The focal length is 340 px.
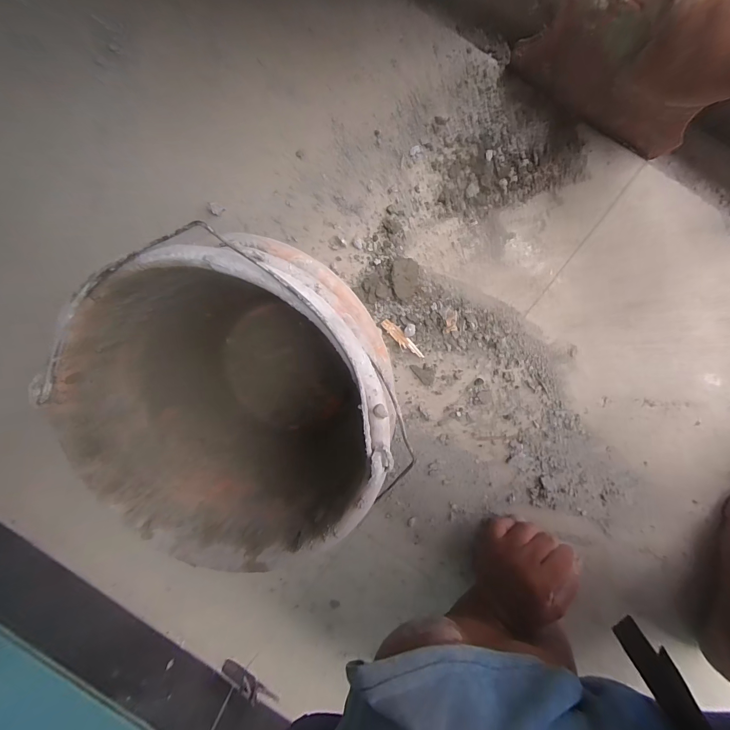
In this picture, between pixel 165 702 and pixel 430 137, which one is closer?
pixel 430 137

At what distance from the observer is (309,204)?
0.398m

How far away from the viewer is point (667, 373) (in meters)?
0.378

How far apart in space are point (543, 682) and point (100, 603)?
0.708m

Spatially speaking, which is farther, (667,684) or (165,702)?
(165,702)

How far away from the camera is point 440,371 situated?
1.390 ft

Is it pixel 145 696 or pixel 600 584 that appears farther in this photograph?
pixel 145 696

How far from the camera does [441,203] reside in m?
0.373

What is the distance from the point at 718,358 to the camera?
1.202 feet

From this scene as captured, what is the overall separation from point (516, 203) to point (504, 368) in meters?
0.184

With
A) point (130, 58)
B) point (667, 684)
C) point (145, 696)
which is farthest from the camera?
point (145, 696)

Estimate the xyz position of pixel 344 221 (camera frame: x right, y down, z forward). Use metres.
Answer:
(-0.023, -0.169, 0.397)

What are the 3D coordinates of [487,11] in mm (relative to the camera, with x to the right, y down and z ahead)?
(119, -342, 317)

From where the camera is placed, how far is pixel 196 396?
0.366 m

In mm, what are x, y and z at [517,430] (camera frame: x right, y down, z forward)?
(190, 81, 424)

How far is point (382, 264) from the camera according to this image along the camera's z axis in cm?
39.7

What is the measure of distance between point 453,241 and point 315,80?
228 mm

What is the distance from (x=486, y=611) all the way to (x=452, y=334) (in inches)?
13.05

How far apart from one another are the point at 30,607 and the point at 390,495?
0.592 m

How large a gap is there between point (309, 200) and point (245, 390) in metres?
0.234

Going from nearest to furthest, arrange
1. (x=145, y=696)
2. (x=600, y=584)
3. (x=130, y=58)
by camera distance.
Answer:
(x=130, y=58), (x=600, y=584), (x=145, y=696)

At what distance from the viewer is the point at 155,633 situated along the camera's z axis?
60.5cm

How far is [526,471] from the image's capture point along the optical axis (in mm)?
434
